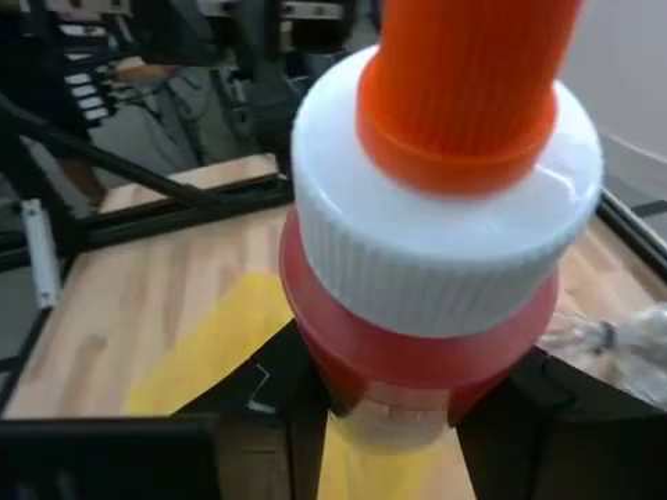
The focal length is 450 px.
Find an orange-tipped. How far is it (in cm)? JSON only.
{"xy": [456, 95], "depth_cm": 3.6}
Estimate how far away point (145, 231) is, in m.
0.70
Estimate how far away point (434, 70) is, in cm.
3.5
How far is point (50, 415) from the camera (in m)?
0.48
